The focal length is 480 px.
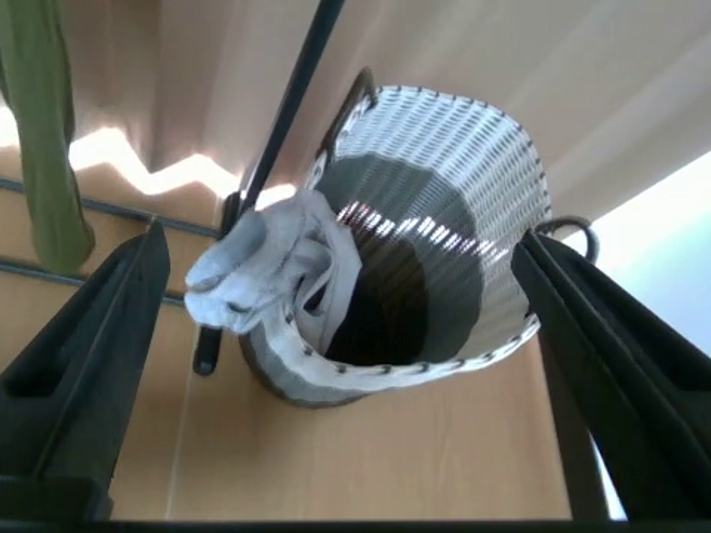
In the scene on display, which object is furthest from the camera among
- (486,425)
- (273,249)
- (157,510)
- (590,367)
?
(486,425)

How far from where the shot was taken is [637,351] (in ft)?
0.311

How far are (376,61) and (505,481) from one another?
80.2 centimetres

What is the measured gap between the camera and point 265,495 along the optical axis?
0.746 metres

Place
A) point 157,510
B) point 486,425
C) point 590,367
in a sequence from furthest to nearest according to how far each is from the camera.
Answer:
point 486,425 → point 157,510 → point 590,367

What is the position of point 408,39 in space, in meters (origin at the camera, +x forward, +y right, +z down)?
(0.685, 0.073, -0.321)

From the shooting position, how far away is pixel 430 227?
906 mm

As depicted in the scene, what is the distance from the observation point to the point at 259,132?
2.854ft

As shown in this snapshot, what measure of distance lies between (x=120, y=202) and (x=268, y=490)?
56.0 centimetres

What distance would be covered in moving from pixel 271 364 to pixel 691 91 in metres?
0.770

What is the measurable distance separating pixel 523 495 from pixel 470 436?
152 millimetres

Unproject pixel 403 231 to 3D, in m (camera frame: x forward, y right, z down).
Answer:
(0.941, 0.090, -0.067)

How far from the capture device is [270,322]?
0.485 meters

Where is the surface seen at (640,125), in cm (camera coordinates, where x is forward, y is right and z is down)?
(86.3, 48.4, -24.2)

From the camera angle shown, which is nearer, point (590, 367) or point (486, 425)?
point (590, 367)

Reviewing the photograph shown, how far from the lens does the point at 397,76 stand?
2.420ft

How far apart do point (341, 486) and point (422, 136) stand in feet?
1.953

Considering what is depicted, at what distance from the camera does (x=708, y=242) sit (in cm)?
87.9

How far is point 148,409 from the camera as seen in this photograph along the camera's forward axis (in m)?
0.726

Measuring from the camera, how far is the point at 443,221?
882mm

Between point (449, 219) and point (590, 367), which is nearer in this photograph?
point (590, 367)

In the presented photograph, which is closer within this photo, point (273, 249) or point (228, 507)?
point (273, 249)

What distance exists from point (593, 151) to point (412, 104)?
41.0 cm
